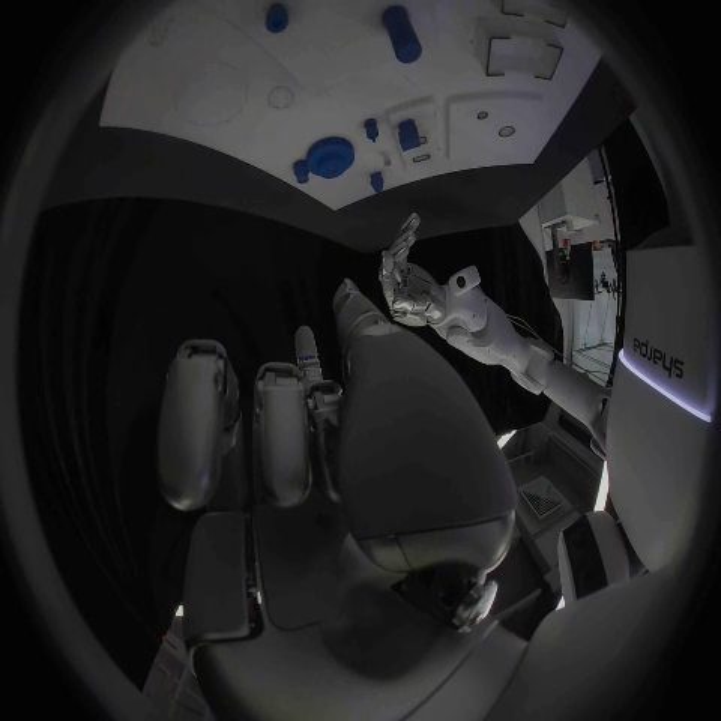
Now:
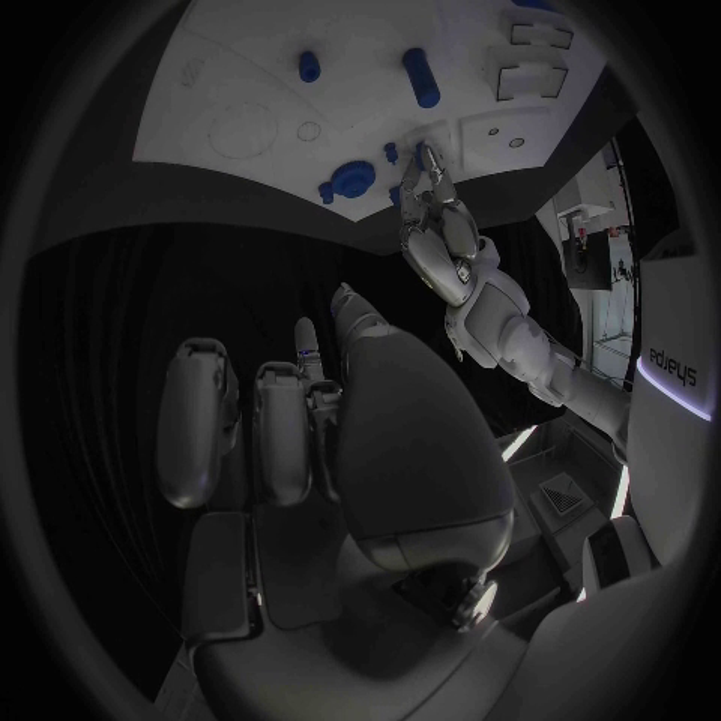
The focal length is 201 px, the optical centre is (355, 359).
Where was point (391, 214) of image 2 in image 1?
[372, 203]
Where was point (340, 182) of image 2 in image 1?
[315, 159]
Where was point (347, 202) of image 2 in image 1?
[324, 183]
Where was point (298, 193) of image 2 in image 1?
[271, 170]
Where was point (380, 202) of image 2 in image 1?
[361, 187]
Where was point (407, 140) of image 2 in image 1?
[389, 117]
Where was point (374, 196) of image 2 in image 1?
[354, 179]
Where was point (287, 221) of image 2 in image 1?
[261, 203]
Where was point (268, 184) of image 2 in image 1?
[238, 157]
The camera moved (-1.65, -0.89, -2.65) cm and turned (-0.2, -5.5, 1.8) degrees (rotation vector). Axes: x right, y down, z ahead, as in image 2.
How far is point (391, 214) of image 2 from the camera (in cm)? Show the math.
Same point in image 1: (372, 203)
Lens distortion: too large to triangulate
Depth by eye ~ 42.0 cm
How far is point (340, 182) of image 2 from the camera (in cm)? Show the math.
Same point in image 1: (315, 159)
Lens distortion: too large to triangulate
Depth by eye ~ 23.8 cm
